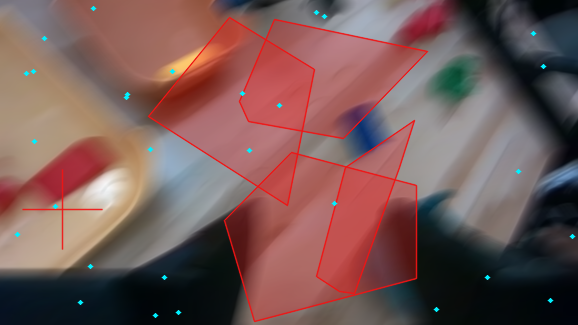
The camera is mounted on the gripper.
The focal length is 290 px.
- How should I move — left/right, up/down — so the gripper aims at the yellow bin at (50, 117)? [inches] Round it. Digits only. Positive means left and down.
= [+10, +0]
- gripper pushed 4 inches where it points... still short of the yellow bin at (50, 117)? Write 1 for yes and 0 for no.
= 1
